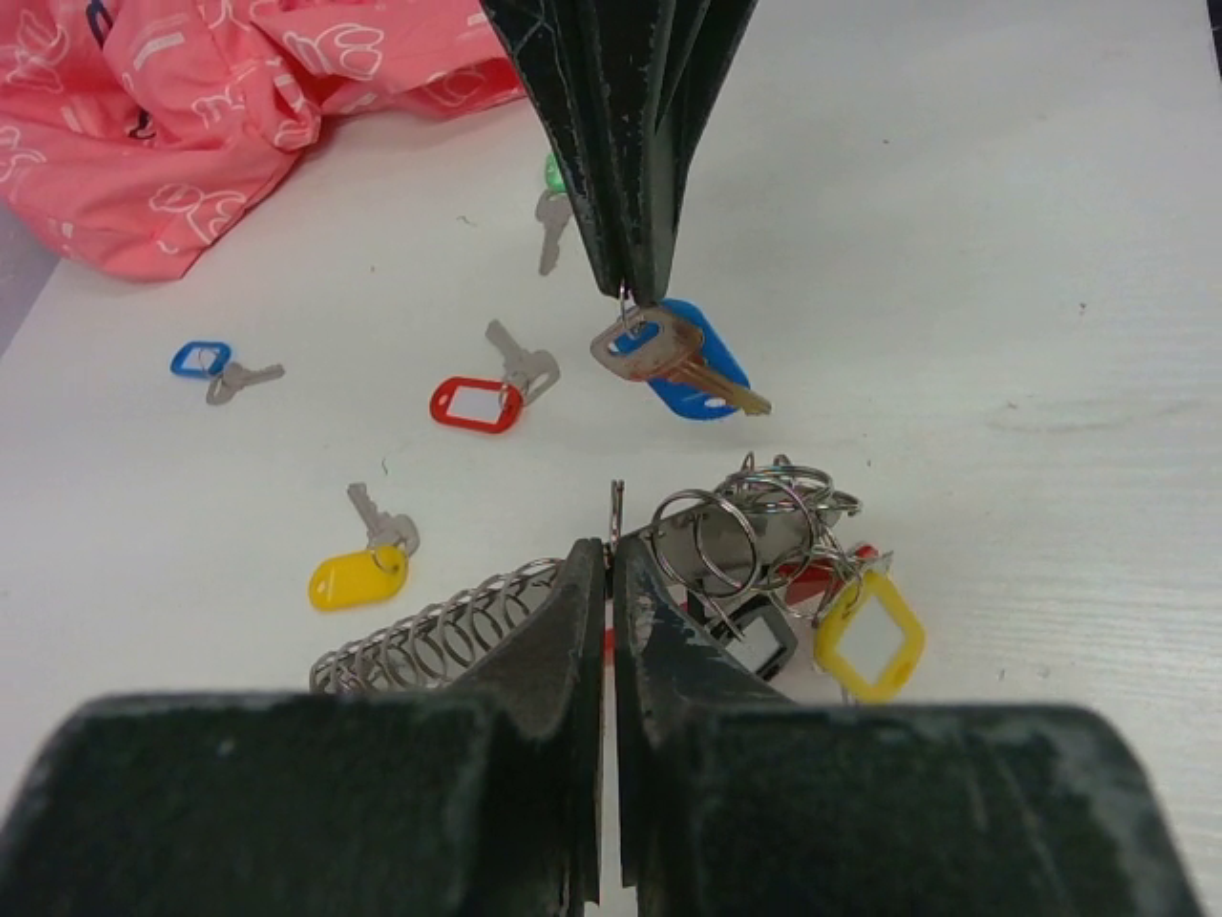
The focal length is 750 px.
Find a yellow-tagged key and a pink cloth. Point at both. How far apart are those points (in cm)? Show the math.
Yellow-tagged key: pixel (346, 581), depth ≈ 29.5 cm
Pink cloth: pixel (155, 115), depth ≈ 47.6 cm
Gap across the image ≈ 33.1 cm
Depth gap = 47.6 - 29.5 = 18.1 cm
Total distance = sqrt(gap across the image^2 + depth gap^2) = sqrt(33.1^2 + 18.1^2) = 37.7 cm
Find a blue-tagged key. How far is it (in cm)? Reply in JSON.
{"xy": [673, 352], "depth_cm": 17.1}
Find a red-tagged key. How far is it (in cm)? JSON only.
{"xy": [485, 405], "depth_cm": 30.9}
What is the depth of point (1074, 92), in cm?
26.7
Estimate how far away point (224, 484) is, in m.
0.360
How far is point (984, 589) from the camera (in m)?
0.207
